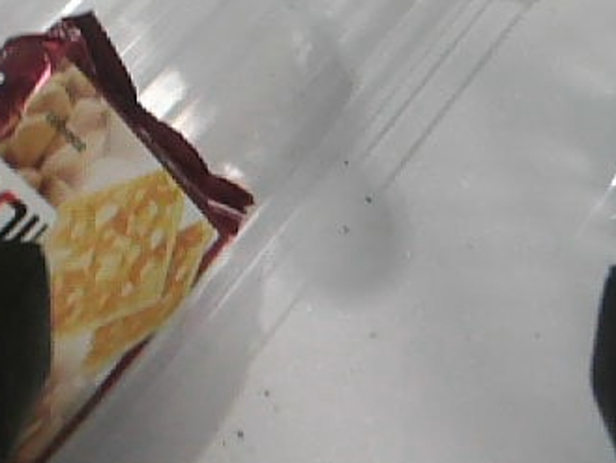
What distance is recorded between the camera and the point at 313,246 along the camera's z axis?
381 millimetres

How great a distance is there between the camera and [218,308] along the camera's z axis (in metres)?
0.38

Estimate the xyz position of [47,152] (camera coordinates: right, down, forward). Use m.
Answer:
(-0.080, -0.024, 0.285)

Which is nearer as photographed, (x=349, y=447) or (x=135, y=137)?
(x=135, y=137)

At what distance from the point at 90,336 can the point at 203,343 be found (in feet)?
0.18

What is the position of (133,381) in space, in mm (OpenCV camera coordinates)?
(-67, 57, 370)

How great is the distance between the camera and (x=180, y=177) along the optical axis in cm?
33.4

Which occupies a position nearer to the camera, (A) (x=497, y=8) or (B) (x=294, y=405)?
(B) (x=294, y=405)

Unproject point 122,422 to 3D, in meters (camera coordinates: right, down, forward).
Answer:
(-0.070, 0.071, 0.366)

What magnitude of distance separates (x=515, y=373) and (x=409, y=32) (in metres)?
0.16

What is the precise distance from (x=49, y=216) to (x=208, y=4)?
0.17 meters

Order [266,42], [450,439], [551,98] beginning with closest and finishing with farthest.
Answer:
[450,439] → [551,98] → [266,42]

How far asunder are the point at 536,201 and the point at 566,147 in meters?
0.03

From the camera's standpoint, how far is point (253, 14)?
42.6 centimetres

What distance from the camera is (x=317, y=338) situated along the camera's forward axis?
1.205 feet

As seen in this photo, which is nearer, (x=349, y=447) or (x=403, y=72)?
(x=349, y=447)

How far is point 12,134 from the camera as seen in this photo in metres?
0.27

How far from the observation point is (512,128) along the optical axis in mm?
386

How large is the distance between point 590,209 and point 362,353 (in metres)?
0.11

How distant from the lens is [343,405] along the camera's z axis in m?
0.36

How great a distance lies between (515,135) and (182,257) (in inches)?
5.83

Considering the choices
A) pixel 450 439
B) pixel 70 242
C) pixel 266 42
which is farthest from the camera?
pixel 266 42

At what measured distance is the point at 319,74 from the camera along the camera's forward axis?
16.12 inches
